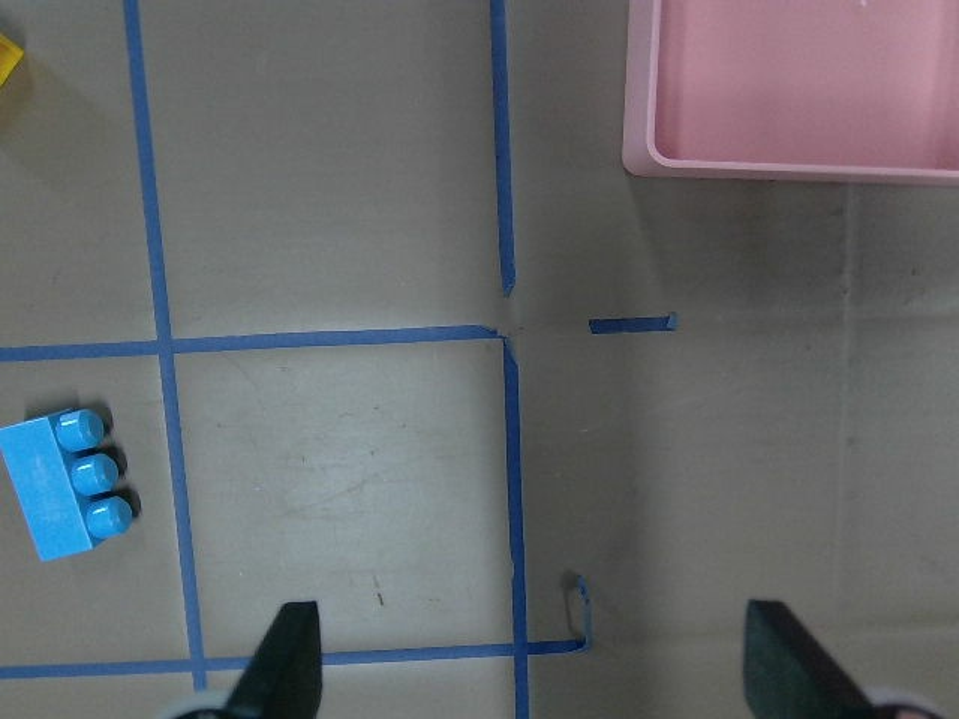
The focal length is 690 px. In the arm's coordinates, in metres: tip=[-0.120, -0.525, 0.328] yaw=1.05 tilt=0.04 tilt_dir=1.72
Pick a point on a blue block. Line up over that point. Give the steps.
Blue block: at (62, 480)
Where the gripper would land: (490, 401)
Error right in the picture ≈ -0.290 m
Error up in the picture ≈ -0.043 m
Picture right, in the arm's axes = (cos(yaw), sin(yaw)) = (cos(1.05), sin(1.05)) = (0.498, 0.867)
Picture up, in the arm's axes = (-sin(yaw), cos(yaw)) = (-0.867, 0.498)
Move = error right × picture right + error up × picture up = -0.290 × (0.498, 0.867) + (-0.043) × (-0.867, 0.498) = (-0.107, -0.273) m
Goal = tip + move = (-0.120, -0.525) + (-0.107, -0.273) = (-0.227, -0.798) m
Length of the move = √((-0.107)² + (-0.273)²) = 0.293 m
Already lined up (within 0.02 m)? 0.293 ≥ 0.02, so no
